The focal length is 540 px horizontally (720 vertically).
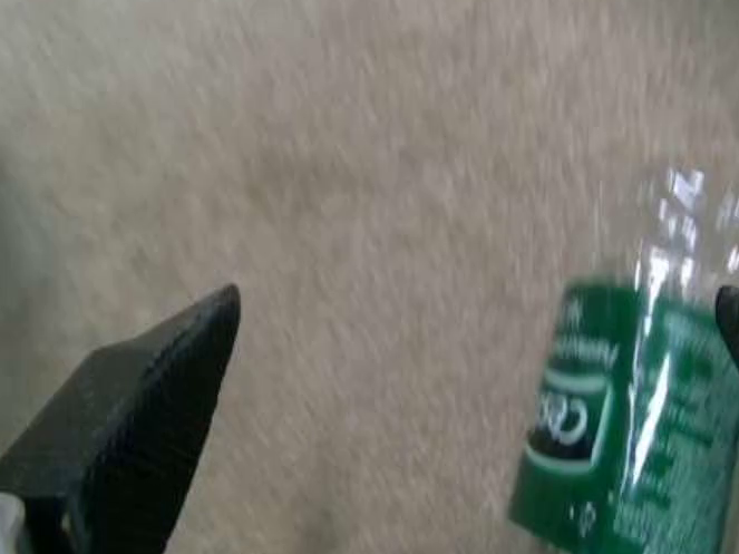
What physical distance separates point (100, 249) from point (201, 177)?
43 mm

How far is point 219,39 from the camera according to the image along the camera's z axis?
0.754 feet

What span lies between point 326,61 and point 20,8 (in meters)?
0.14

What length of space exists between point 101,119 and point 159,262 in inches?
2.23

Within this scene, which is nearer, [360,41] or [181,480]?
[181,480]

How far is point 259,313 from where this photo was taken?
0.20m

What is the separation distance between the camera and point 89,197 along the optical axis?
22.5 centimetres

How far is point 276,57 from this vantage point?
0.22 meters

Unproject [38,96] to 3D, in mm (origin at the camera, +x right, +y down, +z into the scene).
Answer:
(-135, -56, 242)

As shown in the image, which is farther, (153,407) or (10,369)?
(10,369)

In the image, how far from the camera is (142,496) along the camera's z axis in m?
0.09

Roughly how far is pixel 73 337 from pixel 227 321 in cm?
12.3

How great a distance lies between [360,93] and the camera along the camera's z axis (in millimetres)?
209

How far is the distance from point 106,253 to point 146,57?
64 millimetres

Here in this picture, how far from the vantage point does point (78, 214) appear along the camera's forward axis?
22.4 cm

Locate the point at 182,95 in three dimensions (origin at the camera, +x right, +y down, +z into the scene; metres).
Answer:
(-0.073, -0.054, 0.228)

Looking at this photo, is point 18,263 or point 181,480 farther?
point 18,263

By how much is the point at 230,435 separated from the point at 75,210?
0.310ft

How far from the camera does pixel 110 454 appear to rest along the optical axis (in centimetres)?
8.1

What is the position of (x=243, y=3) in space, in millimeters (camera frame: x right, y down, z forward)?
(-50, -84, 231)

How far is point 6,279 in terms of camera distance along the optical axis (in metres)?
0.22
